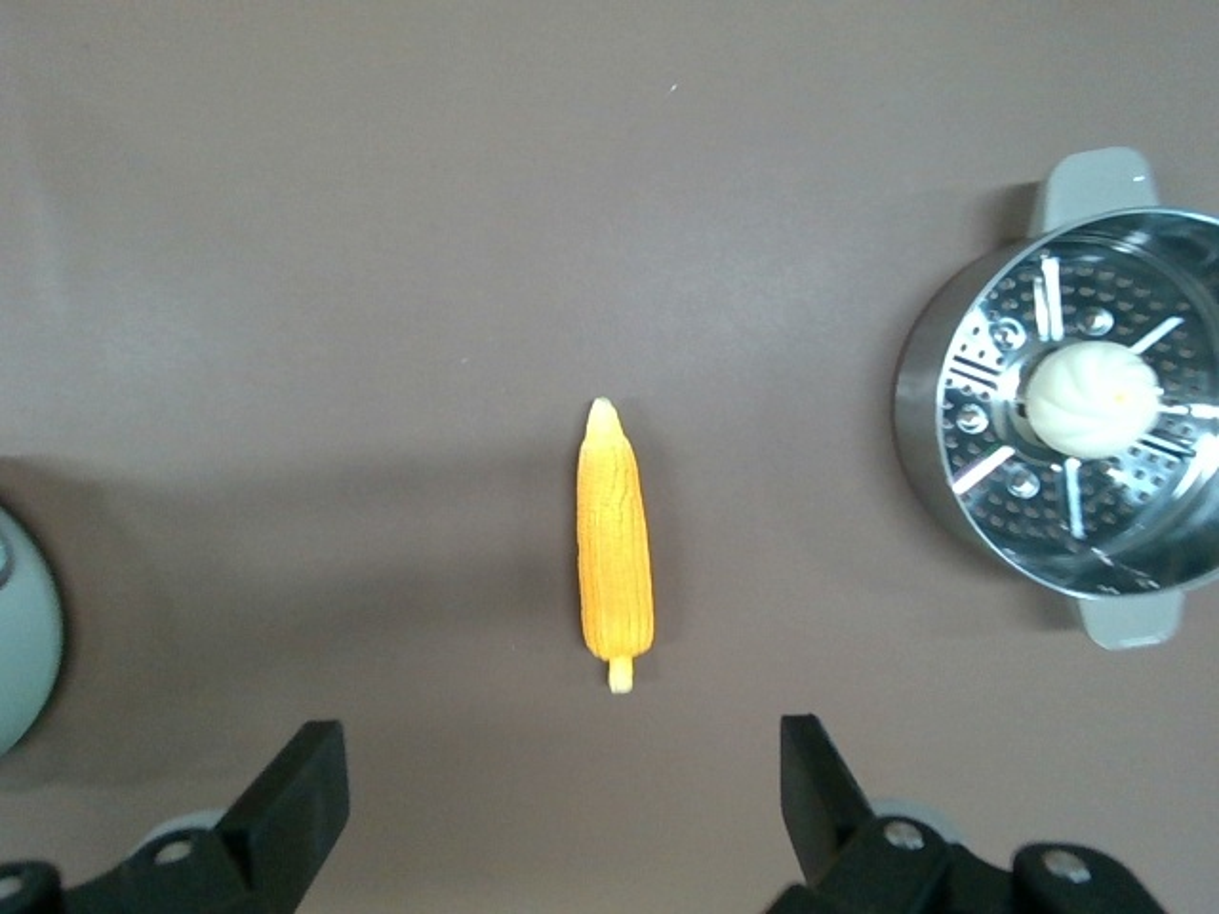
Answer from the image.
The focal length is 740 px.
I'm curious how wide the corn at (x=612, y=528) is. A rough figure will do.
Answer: About 0.04 m
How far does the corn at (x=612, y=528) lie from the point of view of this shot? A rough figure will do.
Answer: About 0.49 m
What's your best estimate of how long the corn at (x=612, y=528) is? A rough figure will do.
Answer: About 0.21 m
